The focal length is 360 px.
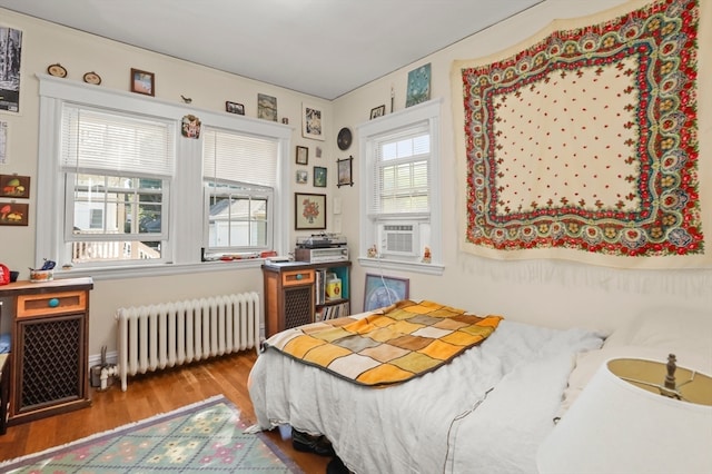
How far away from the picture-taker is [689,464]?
0.40 m

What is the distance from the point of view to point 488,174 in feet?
8.42

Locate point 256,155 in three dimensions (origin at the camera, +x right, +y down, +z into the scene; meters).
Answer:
(-0.99, -0.81, 3.55)

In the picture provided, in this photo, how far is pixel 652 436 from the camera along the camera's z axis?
420mm

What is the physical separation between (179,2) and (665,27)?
9.14ft

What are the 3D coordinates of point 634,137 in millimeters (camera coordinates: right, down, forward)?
(1493, -533, 1921)

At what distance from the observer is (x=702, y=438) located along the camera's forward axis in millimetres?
392

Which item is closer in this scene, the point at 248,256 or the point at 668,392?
the point at 668,392

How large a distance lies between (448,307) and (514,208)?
875 mm

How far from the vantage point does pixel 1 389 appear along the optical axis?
2.02 m

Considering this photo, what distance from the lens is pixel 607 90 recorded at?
6.59 ft

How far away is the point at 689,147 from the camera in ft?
5.80

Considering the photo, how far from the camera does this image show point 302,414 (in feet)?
5.57

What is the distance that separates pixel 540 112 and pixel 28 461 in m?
3.42

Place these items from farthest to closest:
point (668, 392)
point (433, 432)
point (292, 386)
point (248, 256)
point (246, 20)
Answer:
point (248, 256) > point (246, 20) > point (292, 386) > point (433, 432) > point (668, 392)

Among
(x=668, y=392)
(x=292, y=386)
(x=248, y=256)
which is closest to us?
(x=668, y=392)

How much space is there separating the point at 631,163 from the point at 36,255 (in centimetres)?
379

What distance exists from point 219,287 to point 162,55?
2030 mm

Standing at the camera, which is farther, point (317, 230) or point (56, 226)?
point (317, 230)

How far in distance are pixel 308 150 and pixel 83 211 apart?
206 cm

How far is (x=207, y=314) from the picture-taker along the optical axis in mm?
2975

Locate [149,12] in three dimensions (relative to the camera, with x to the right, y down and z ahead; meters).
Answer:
(-1.39, -1.51, 2.42)

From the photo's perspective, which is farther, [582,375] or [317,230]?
[317,230]
